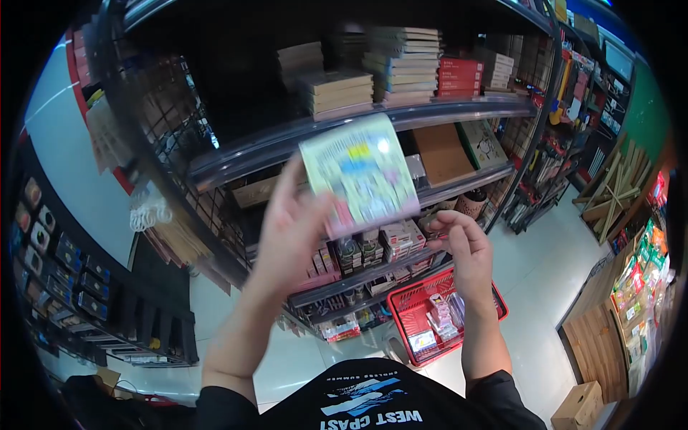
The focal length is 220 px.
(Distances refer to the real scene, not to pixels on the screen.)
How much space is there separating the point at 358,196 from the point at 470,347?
321mm

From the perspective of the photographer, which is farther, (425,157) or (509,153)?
(509,153)

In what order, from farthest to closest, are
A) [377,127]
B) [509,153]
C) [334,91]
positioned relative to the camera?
[509,153] → [334,91] → [377,127]

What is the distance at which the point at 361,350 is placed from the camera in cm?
128.7

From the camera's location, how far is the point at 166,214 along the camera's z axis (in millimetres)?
254

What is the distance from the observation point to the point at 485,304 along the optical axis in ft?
0.806

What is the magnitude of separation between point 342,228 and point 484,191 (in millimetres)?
807

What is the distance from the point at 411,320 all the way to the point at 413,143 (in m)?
0.800

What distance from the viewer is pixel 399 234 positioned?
2.171ft

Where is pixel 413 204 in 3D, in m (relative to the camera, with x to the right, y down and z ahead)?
(0.068, -0.015, 0.219)

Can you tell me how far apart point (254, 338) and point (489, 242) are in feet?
1.131

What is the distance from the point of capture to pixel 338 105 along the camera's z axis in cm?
31.2

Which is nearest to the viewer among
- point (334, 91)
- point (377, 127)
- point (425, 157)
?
point (377, 127)

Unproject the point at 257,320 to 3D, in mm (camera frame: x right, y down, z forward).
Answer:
(-111, 126, 237)

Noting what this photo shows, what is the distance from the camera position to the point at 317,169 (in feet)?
0.763

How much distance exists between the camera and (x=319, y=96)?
28.9 centimetres

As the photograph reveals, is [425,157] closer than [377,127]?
No

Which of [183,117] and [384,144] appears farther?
[183,117]

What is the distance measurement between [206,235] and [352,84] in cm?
35.8

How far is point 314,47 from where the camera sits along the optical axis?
0.377 metres

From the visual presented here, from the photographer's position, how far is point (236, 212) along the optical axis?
1.696 feet

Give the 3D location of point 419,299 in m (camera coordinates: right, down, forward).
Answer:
(0.351, 0.394, 0.977)

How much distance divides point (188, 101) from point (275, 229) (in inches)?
15.62
